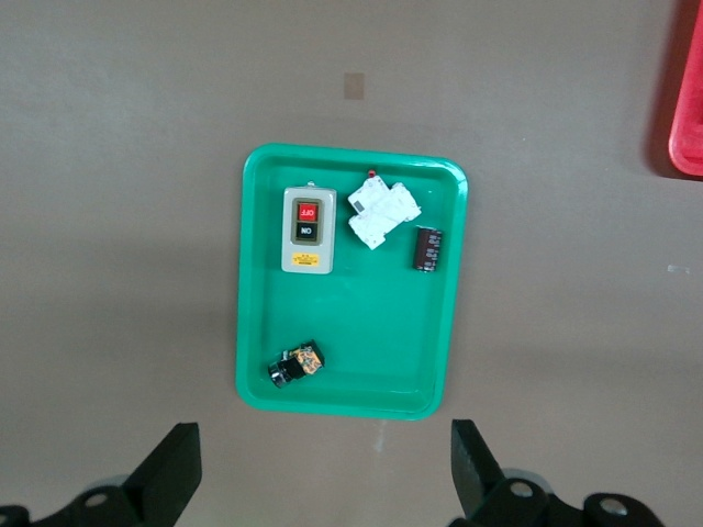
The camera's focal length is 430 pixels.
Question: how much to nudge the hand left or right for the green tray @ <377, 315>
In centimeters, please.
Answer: right: 4 centimeters

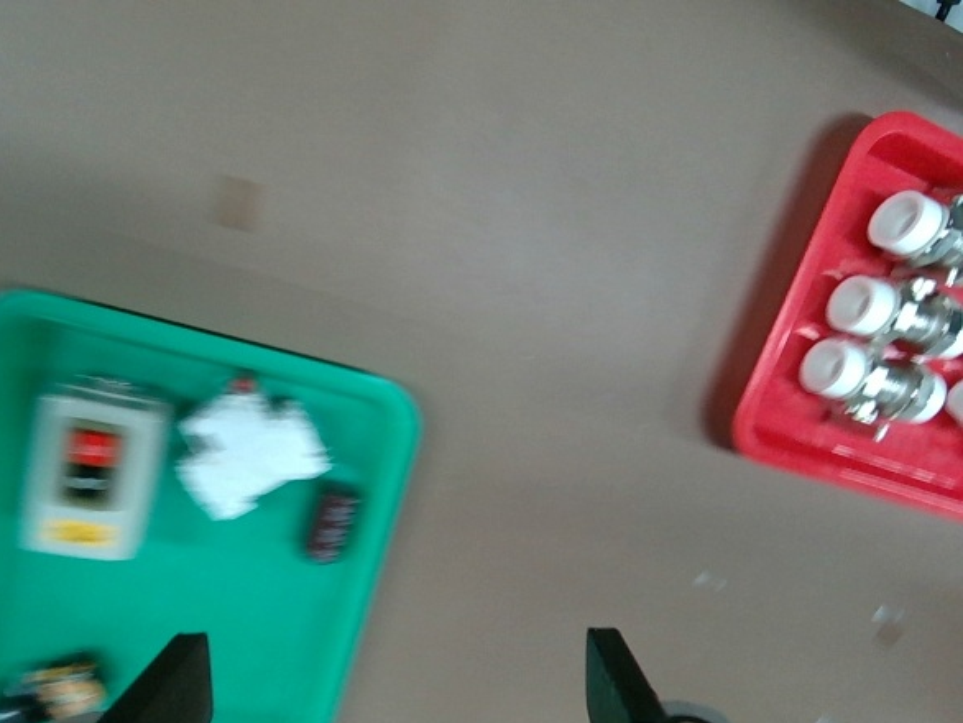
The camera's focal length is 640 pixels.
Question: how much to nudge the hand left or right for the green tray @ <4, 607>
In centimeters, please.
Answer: left: 28 centimeters

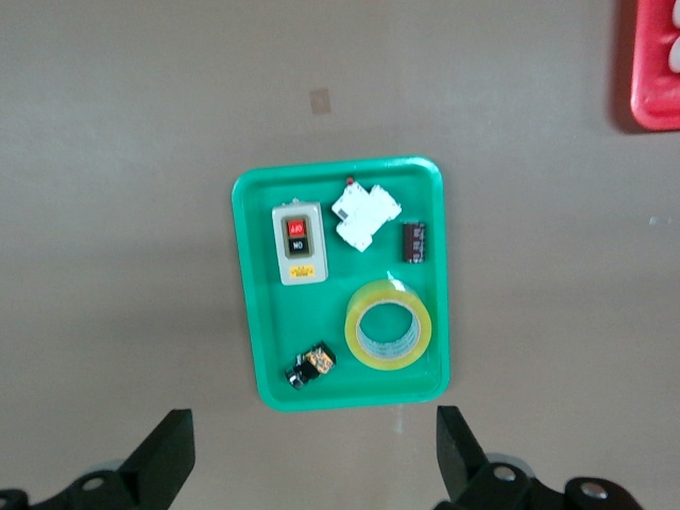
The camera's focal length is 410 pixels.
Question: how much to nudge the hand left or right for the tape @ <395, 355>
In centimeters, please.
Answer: right: 8 centimeters

